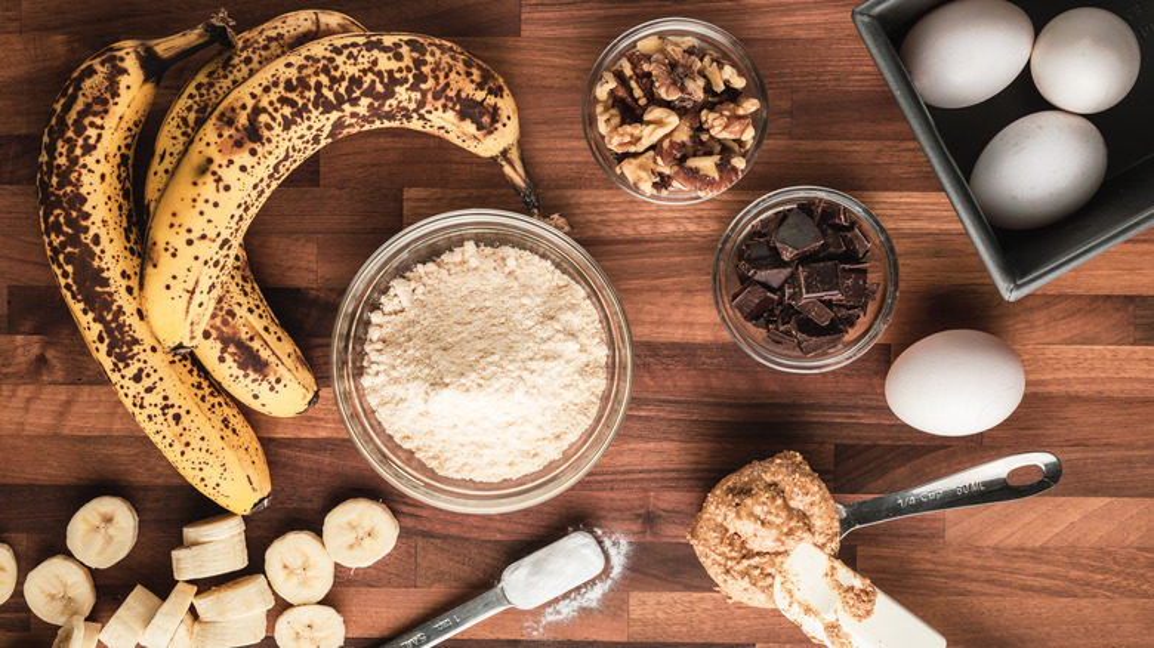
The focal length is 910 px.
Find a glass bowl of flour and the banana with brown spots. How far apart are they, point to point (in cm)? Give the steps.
Glass bowl of flour: pixel (483, 361), depth ≈ 35.6 cm
Banana with brown spots: pixel (117, 259), depth ≈ 34.7 cm
Offset across the image ≈ 14.3 cm
Depth offset = 35.6 - 34.7 = 0.9 cm
Distance = √(offset across the image² + depth offset²) = √(14.3² + 0.9²) = 14.3 cm
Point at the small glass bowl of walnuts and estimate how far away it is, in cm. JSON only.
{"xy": [675, 111], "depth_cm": 36.8}
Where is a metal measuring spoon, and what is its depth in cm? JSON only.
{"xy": [956, 491], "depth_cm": 39.3}
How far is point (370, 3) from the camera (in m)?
0.394
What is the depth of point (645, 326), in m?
0.403
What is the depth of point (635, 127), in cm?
36.5
